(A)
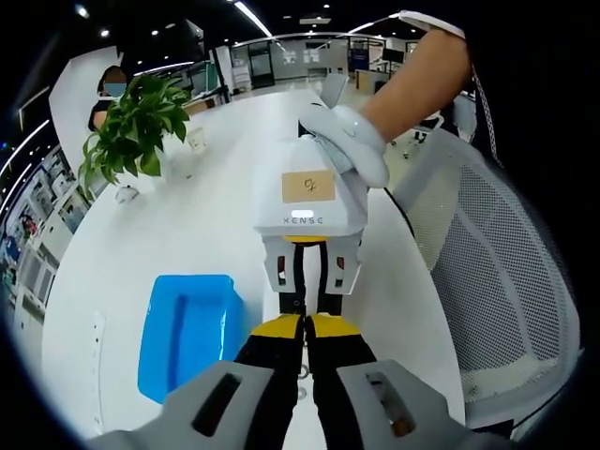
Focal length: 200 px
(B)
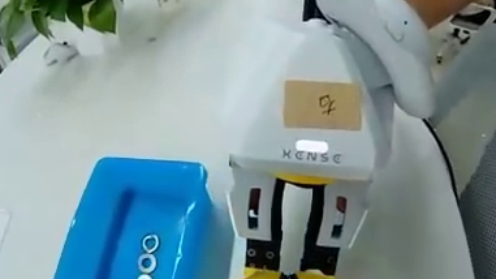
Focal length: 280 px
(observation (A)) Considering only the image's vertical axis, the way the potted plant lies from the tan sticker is up.
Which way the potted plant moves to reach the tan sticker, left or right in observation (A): right.
